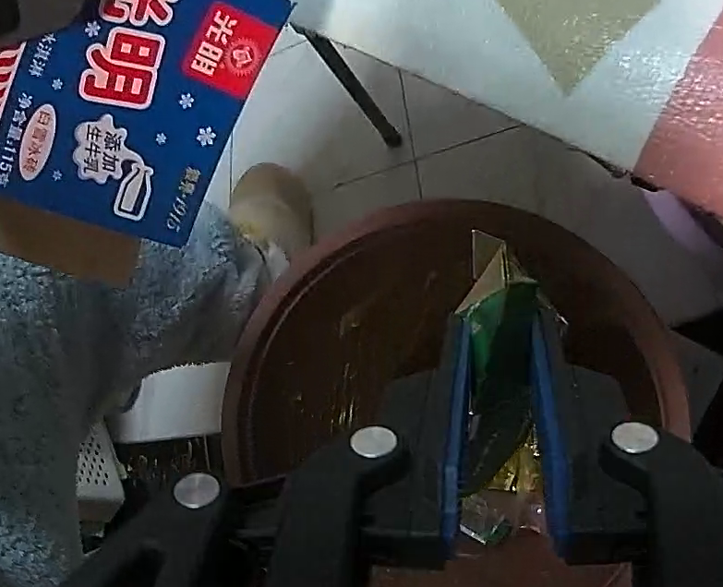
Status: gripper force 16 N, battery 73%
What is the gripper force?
The gripper force is 16 N.

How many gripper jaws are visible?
There are two gripper jaws.

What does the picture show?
A black gripper with blue-lined jaws holds a shiny green wrapper over a round brown container, near a blue printed box and someone in fluffy clothing.

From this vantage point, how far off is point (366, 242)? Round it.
Around 0.33 m.

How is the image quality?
Dim and slightly blurry.

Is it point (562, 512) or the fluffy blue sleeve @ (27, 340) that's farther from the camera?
The fluffy blue sleeve @ (27, 340).

